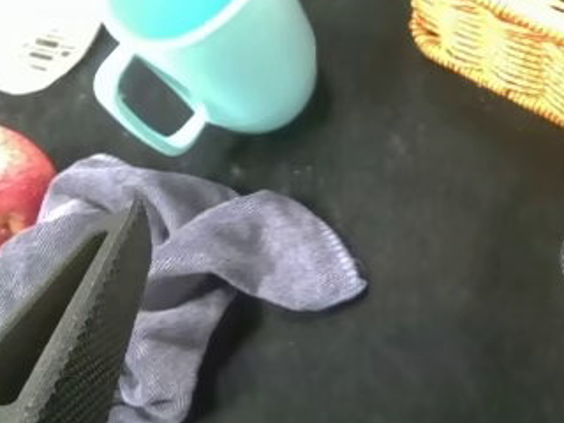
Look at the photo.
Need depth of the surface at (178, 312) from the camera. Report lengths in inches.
Estimated at 10.6 in.
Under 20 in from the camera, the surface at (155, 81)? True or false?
true
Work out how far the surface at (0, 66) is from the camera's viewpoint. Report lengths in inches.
I'd estimate 15.3 in.
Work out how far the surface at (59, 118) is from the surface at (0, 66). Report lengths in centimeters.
approx 5.7 cm
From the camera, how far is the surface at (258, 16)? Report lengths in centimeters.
24.4 cm from the camera.
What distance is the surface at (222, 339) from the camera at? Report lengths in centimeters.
About 28.6 cm from the camera.
